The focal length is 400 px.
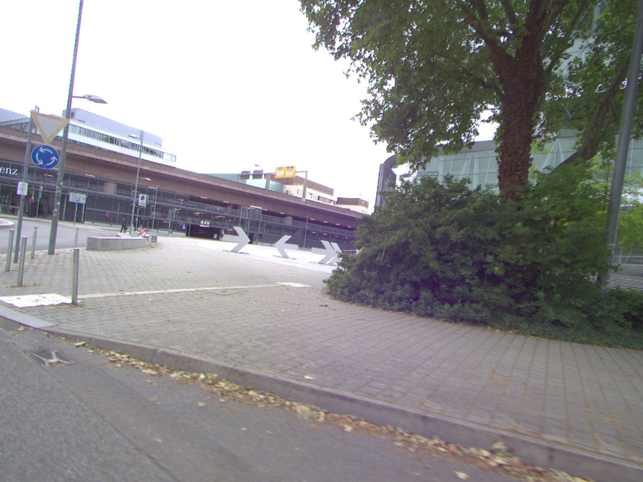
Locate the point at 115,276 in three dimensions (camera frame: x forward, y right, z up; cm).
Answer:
(1013, -515, -86)

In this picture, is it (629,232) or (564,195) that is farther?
(629,232)

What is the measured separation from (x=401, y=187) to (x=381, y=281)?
3.07 metres

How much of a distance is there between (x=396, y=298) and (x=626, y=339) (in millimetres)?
5177

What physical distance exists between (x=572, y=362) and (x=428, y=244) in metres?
4.54

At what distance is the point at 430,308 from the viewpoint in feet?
29.6

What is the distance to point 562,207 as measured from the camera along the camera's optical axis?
381 inches

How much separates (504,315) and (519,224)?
2081 mm

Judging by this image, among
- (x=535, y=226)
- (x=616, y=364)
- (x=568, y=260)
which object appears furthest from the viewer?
(x=535, y=226)

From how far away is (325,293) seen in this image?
11380 mm

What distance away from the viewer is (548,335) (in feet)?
26.5

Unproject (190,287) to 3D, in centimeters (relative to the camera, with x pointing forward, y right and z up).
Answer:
(982, -320, -110)

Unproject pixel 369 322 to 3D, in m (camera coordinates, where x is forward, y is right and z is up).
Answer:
(7.28, 0.88, -1.46)

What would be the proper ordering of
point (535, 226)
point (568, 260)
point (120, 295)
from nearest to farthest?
point (120, 295), point (568, 260), point (535, 226)

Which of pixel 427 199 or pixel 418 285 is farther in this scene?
pixel 427 199

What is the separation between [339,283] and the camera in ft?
37.0

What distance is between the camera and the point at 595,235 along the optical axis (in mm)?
8701

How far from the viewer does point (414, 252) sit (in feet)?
31.2

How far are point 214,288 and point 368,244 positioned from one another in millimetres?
4270

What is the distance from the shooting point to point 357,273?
1088cm

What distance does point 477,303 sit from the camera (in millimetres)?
9385

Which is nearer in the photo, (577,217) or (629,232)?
(577,217)

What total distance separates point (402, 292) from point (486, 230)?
242 centimetres
